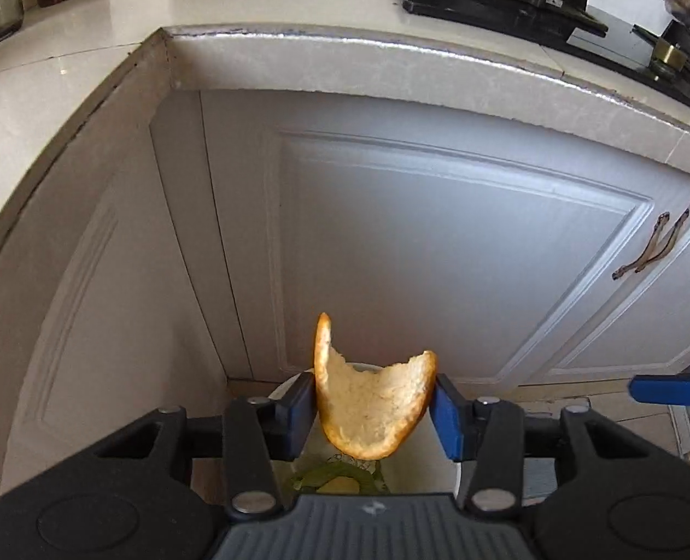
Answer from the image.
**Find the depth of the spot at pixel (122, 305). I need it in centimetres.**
approximately 34.9 cm

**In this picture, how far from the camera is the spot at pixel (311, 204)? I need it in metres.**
approximately 0.438 m

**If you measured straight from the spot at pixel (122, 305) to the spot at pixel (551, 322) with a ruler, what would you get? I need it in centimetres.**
approximately 62.7 cm

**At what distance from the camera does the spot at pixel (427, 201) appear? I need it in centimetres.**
approximately 42.5 cm

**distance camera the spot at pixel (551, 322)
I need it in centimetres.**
approximately 62.5 cm

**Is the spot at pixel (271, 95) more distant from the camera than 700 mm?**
no

